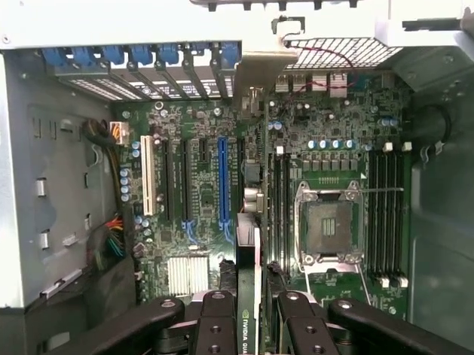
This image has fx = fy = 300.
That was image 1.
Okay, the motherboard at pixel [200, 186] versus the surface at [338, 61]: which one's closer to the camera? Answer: The surface at [338, 61]
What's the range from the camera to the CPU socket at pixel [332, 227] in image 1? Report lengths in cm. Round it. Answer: 33 cm
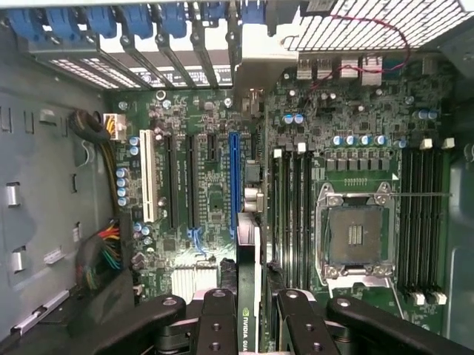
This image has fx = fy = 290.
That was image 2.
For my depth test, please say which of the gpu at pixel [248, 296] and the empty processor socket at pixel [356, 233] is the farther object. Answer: The empty processor socket
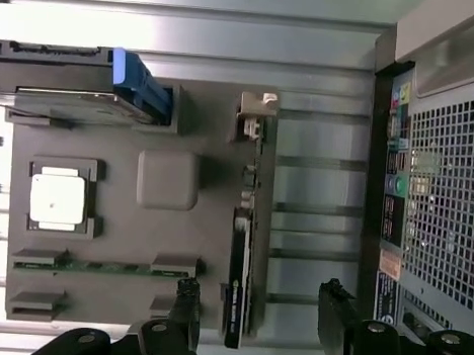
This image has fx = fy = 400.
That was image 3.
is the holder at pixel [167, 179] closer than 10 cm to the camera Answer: No
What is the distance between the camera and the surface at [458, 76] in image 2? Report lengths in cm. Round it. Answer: 26 cm
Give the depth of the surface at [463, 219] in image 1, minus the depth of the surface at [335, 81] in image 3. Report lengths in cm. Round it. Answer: -9 cm
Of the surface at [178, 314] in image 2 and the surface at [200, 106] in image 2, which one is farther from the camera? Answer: The surface at [200, 106] in image 2
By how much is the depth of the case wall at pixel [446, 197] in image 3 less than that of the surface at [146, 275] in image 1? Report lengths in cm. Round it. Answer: 10 cm
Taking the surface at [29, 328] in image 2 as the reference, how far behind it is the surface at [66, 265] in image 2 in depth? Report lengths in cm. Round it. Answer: 4 cm
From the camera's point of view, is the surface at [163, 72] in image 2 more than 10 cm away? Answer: Yes
